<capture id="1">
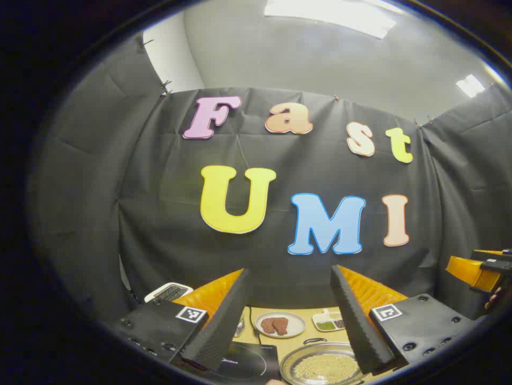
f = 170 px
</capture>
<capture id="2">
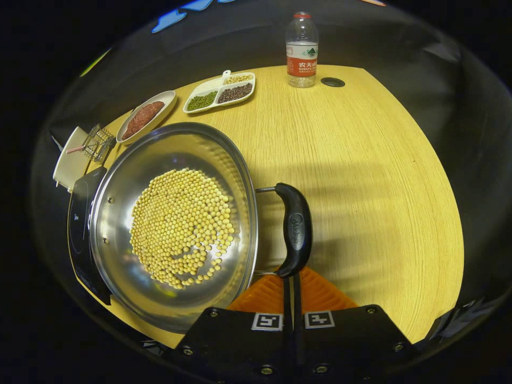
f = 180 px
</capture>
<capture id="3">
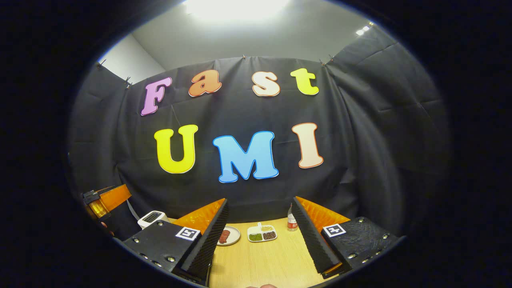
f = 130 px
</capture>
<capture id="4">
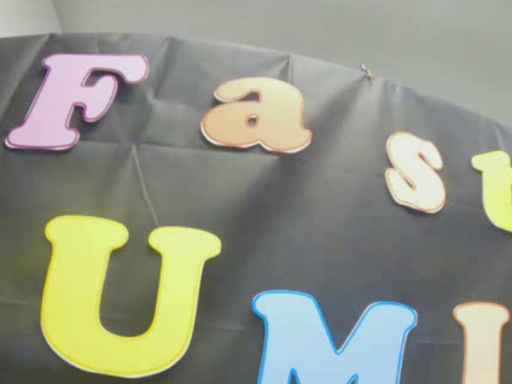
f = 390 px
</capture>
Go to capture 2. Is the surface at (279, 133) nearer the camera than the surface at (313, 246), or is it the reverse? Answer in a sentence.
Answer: When the surface at (279, 133) and the surface at (313, 246) are compared by distance to the camera, the closer is the surface at (313, 246).
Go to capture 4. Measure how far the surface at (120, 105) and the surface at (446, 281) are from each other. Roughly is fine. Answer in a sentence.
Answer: The real-world distance between the surface at (120, 105) and the surface at (446, 281) is approximately 97 cm.
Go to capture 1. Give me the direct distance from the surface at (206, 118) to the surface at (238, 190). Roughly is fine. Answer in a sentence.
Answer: The Euclidean distance from the surface at (206, 118) to the surface at (238, 190) measures 58 cm.
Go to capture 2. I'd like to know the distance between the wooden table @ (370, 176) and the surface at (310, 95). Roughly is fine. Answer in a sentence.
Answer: As the crow flies, the wooden table @ (370, 176) to the surface at (310, 95) is 21 cm.
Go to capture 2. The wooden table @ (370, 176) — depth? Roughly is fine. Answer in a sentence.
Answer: The wooden table @ (370, 176) appears at a camera distance of 18 cm.
